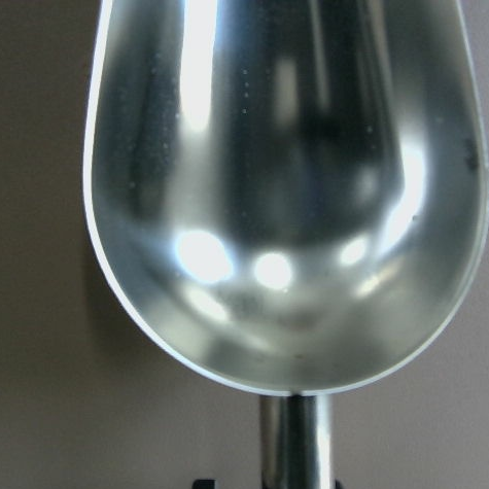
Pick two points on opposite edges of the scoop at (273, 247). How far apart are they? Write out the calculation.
True size ≈ 12.2 cm
Endpoints: (94, 247), (481, 247)
Size in the image = 481 − 94 = 387 px
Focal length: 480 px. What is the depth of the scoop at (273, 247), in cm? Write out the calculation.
Distance = focal length × true size ÷ size in the image = 480 × 12.2 ÷ 387 = 15.1 cm
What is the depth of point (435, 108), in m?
0.146
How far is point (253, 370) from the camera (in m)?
0.121
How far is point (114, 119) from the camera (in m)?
0.134
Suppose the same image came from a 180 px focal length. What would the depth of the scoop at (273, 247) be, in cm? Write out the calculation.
Distance = focal length × true size ÷ size in the image = 180 × 12.2 ÷ 387 = 5.7 cm
